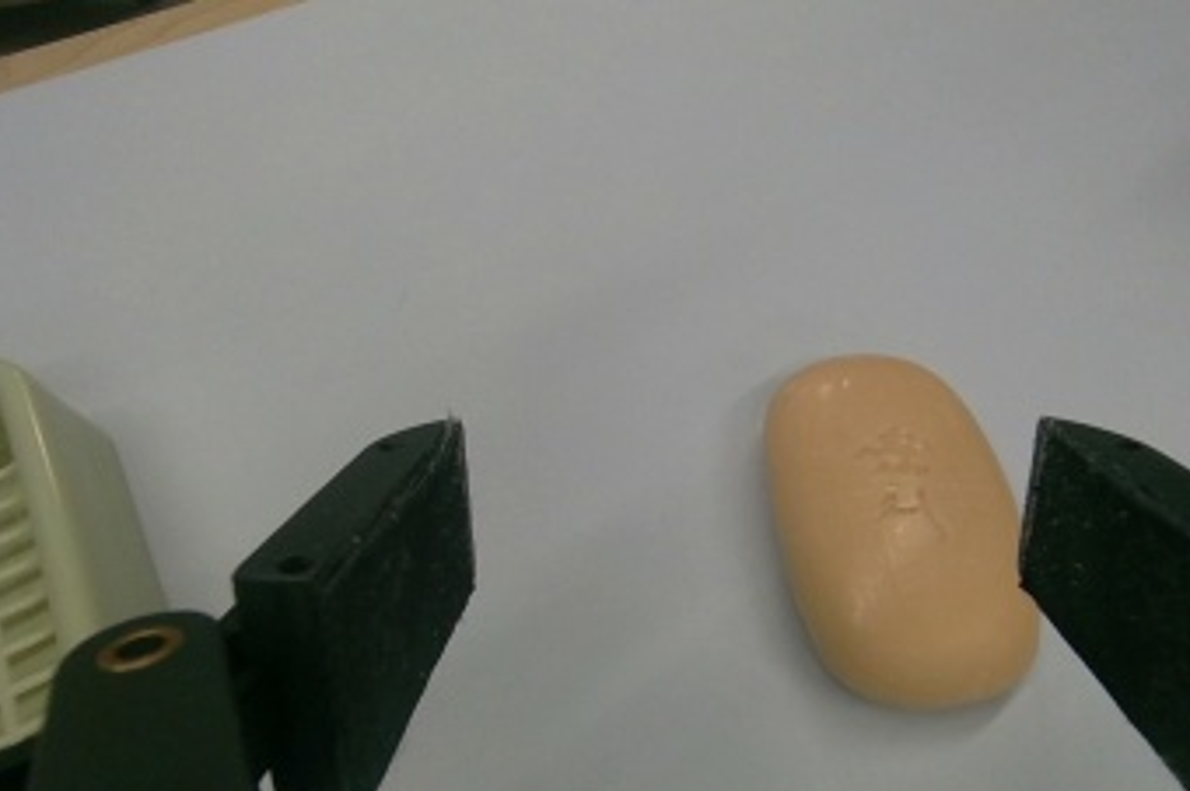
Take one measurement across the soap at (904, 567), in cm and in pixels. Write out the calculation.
True size ≈ 8.8 cm
Opposite edges: (861, 355), (934, 708)
Apparent size = √((934 - 861)² + (708 - 355)²) = 360 px
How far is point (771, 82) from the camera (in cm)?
30.8
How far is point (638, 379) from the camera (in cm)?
22.2
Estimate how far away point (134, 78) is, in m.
0.304
